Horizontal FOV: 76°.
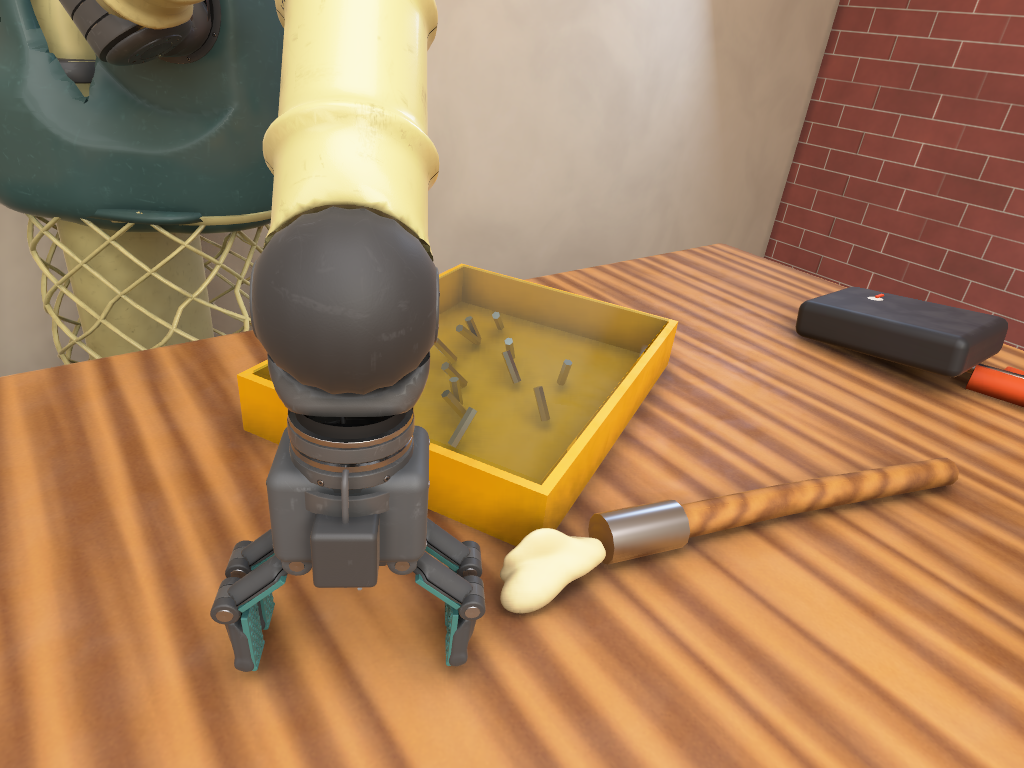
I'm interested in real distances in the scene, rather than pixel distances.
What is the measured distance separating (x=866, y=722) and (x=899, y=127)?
2.888 metres

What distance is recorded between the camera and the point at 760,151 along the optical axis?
111.17 inches

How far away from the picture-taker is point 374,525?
32.3cm

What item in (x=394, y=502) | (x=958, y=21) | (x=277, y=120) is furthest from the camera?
(x=958, y=21)

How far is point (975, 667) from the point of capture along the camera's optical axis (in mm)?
457

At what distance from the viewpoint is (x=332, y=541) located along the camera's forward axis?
31.4cm

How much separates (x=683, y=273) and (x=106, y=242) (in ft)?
3.128

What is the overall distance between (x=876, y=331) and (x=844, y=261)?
7.750 ft

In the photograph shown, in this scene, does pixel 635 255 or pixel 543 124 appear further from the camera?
pixel 635 255

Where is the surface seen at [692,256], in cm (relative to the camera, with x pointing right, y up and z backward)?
(34.7, 24.5, -125.2)

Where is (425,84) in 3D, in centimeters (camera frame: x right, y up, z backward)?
(-4.5, 15.4, -33.5)

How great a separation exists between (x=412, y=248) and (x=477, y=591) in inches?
8.24

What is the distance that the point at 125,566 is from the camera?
0.462 metres

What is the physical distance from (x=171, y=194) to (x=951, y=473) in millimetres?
1091

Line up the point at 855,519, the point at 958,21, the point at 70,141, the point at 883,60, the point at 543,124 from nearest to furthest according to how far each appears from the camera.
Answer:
the point at 855,519 → the point at 70,141 → the point at 543,124 → the point at 958,21 → the point at 883,60

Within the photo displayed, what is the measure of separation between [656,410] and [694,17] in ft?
6.693

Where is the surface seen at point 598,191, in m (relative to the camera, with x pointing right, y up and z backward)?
(0.308, 0.687, -2.321)

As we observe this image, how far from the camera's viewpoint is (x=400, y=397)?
31.8cm

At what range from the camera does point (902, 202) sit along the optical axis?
2.693 m

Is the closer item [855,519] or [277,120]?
[277,120]

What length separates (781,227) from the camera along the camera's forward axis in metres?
3.130

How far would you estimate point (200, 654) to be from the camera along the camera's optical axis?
16.04 inches
